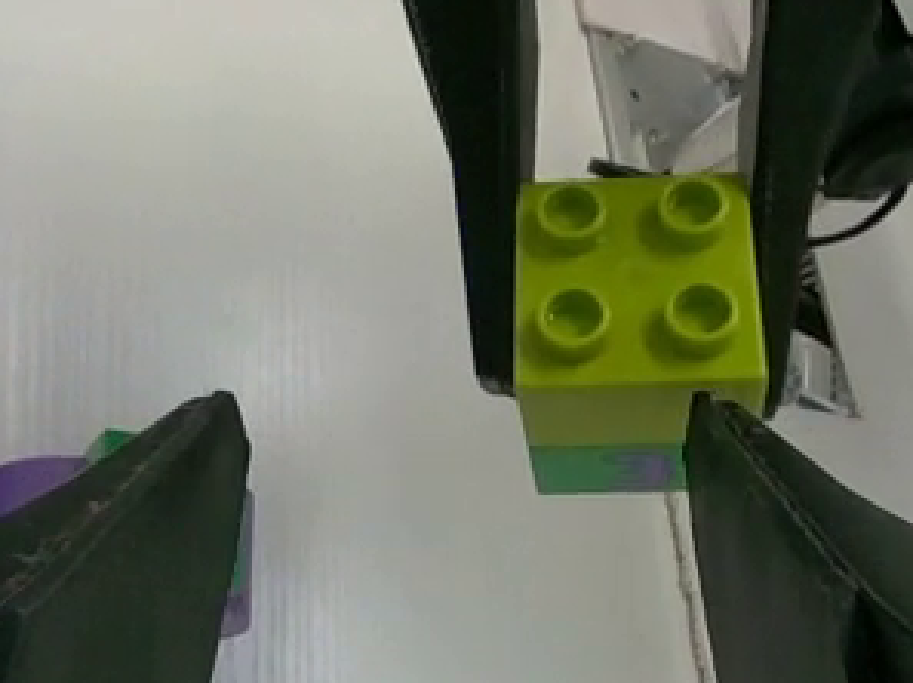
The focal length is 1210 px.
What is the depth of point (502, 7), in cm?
15.8
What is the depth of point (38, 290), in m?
0.399
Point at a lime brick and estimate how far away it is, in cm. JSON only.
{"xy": [637, 269], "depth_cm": 16.0}
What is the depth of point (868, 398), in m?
0.613
